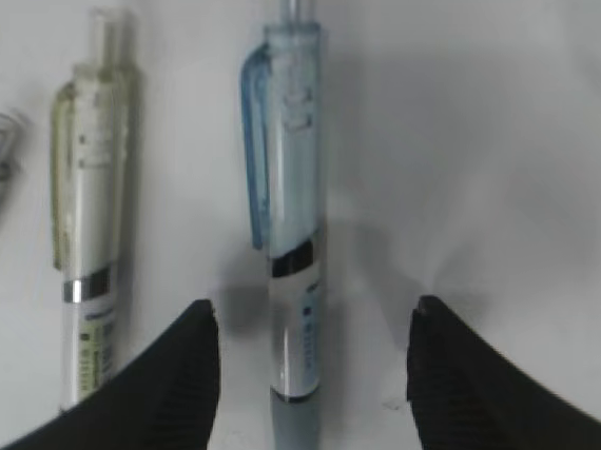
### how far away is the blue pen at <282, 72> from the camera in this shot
100 millimetres

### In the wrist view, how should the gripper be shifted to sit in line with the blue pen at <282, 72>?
5 millimetres left, 55 millimetres up

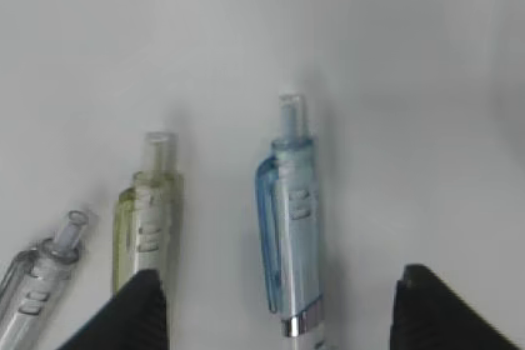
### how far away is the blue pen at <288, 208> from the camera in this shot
159 millimetres

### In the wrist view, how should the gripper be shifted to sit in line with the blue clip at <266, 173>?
1 millimetre left, 4 millimetres up

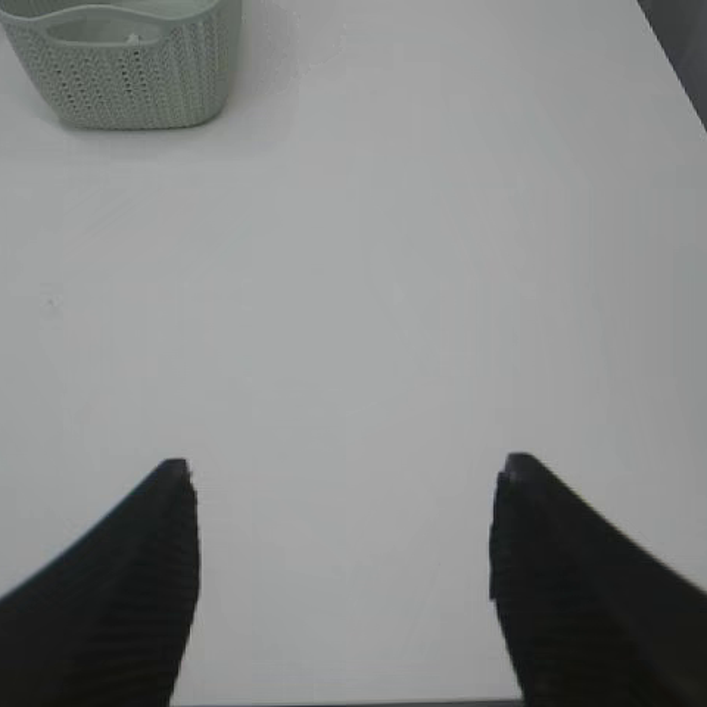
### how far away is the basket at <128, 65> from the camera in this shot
469 millimetres

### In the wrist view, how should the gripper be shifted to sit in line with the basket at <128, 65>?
130 millimetres left, 32 millimetres up

